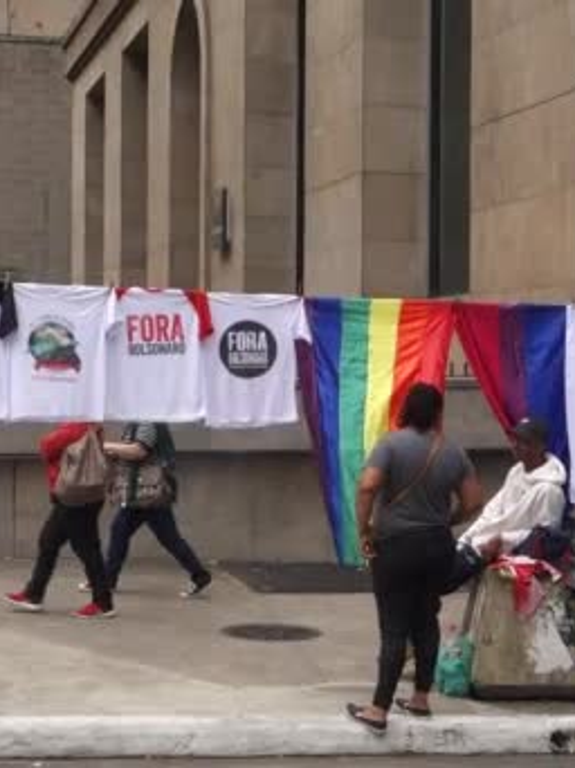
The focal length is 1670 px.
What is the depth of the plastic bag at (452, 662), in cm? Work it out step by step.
Edge pixels: (455, 635), (453, 697)
Actual size ≈ 33.5 cm
Size in pixels = √((455 - 453)² + (697 - 635)²) = 62 px
Distance from the camera = focal length · actual size / size in pixels = 1670 · 33.5 / 62 = 902.3 cm
